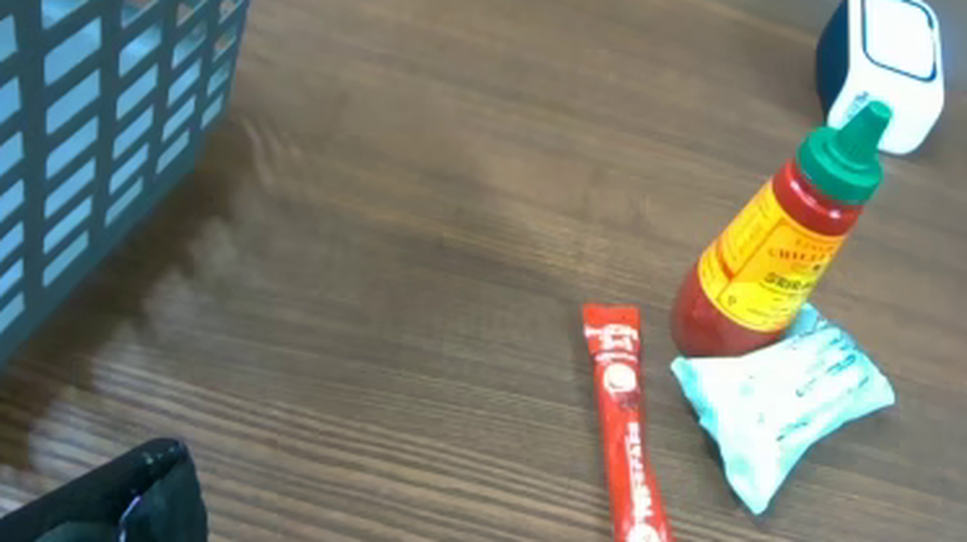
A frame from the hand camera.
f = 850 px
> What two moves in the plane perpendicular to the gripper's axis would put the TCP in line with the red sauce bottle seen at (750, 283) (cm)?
7.3 centimeters to the right / 16.6 centimeters down.
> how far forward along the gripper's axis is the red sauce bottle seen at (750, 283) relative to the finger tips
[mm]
301 millimeters.
